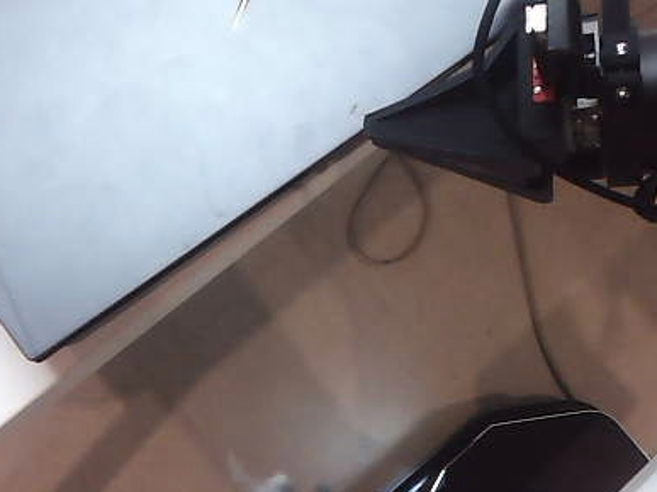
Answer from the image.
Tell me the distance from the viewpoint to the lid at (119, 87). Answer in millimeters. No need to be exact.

350 mm

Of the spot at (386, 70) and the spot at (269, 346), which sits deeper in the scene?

the spot at (269, 346)

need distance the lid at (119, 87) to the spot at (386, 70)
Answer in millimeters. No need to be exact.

123 mm

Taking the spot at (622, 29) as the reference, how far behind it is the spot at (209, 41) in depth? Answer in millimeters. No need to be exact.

78 mm

